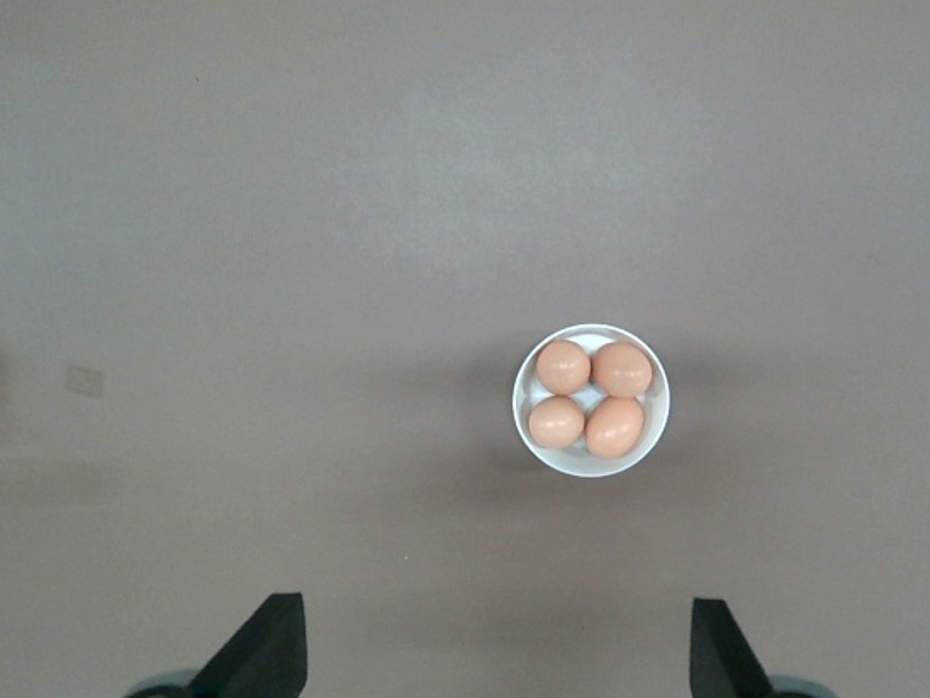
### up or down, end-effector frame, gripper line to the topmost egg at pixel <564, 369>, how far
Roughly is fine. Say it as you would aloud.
Up: twenty-four millimetres.

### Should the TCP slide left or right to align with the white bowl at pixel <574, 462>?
Right.

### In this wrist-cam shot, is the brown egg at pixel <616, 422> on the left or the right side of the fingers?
Right.

